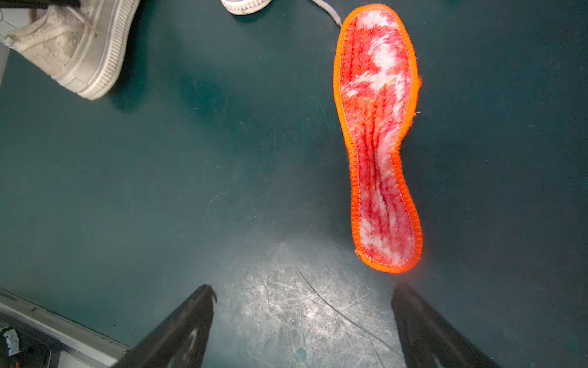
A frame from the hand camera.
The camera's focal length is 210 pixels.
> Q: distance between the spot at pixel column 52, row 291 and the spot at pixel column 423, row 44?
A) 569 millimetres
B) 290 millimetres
A) 569 millimetres
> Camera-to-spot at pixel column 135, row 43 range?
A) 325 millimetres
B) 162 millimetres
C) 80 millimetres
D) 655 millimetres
A) 325 millimetres
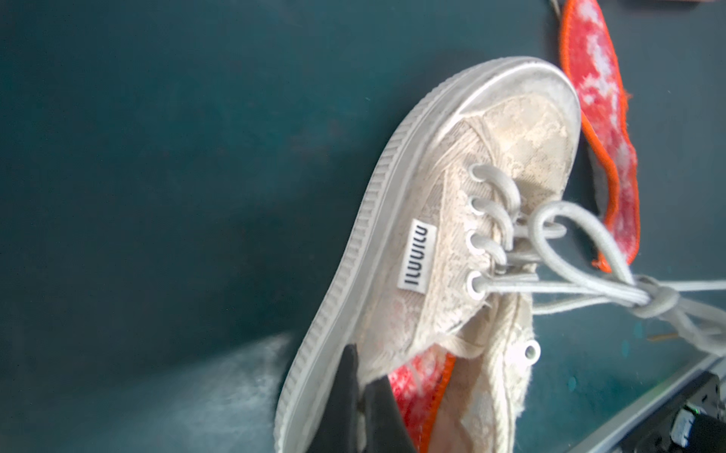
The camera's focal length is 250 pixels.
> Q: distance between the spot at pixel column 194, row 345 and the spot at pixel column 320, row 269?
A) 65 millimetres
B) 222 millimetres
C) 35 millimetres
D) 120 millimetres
A) 65 millimetres
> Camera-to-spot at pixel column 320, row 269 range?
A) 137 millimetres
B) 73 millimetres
A) 137 millimetres
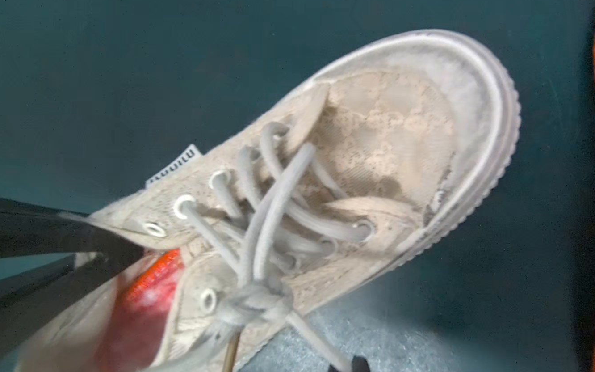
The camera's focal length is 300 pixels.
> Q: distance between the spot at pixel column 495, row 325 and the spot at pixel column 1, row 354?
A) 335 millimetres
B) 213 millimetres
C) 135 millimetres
B) 213 millimetres
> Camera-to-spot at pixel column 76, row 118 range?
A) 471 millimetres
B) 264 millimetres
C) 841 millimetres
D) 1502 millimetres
B) 264 millimetres
